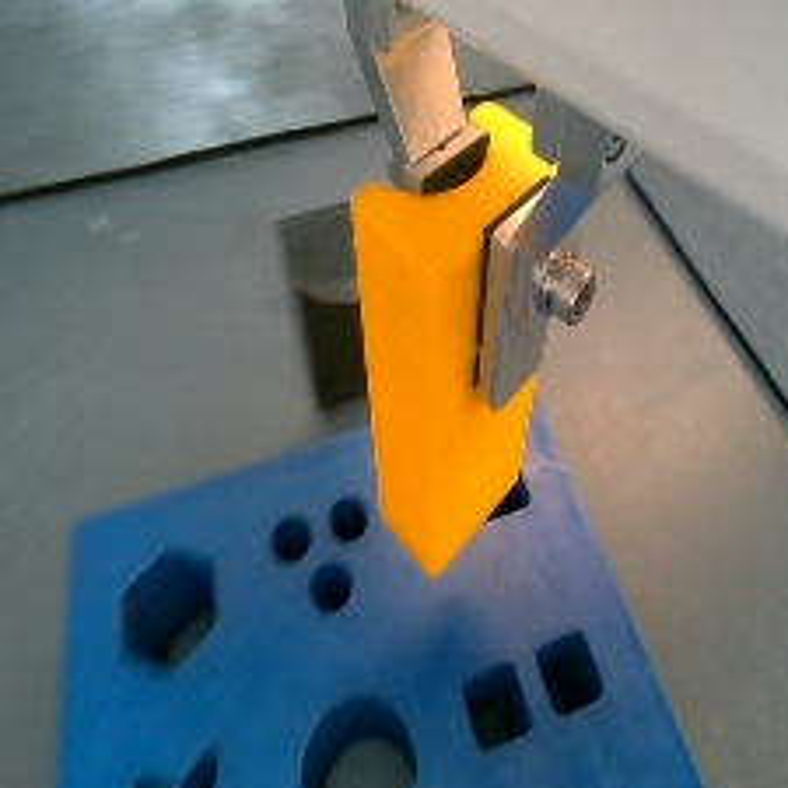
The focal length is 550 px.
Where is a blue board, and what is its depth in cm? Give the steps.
Position in the image: (229, 635)
Edge pixels: (68, 658), (646, 658)
Apparent size = 646 - 68 = 578 px
Physical size ≈ 23.7 cm
Distance from the camera = focal length * physical size / apparent size = 550 * 23.7 / 578 = 22.6 cm
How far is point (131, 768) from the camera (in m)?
0.203
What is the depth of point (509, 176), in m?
0.129
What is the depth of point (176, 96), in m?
0.448
